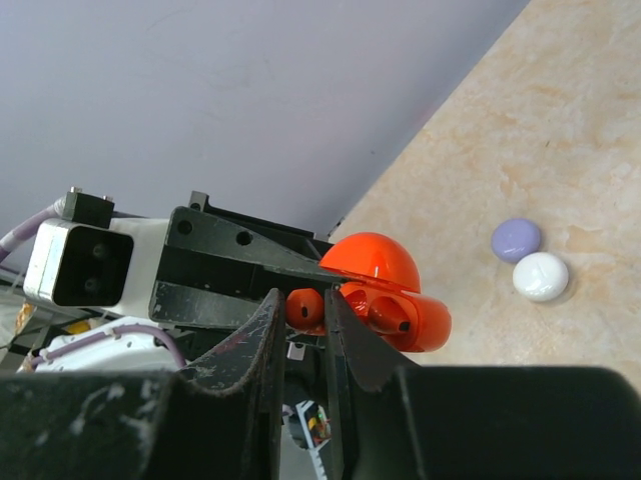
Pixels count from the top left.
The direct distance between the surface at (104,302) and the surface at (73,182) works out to 46.4 centimetres.
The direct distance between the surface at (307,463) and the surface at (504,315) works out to 30.5 centimetres.
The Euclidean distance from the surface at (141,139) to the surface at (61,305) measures 45.0 centimetres.
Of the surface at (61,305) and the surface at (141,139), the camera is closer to the surface at (61,305).
